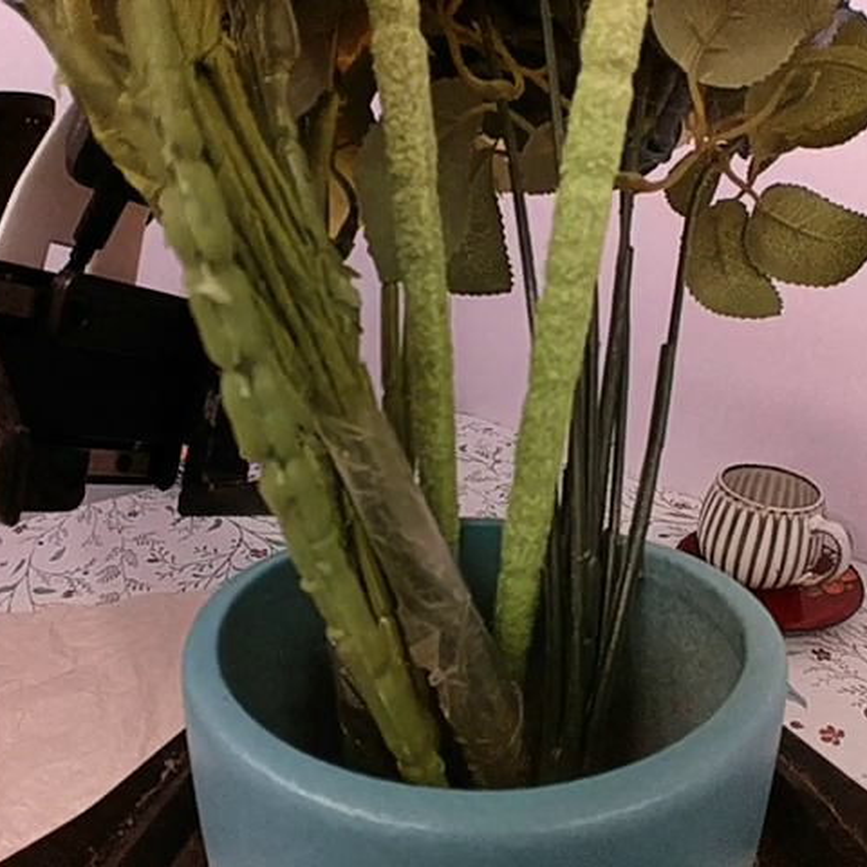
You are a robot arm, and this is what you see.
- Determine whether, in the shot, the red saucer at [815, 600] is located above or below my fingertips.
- above
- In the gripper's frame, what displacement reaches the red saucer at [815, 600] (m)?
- right 0.256 m, down 0.196 m, forward 0.243 m
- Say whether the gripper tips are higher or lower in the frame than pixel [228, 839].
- higher
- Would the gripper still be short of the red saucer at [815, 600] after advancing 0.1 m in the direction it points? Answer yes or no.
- yes
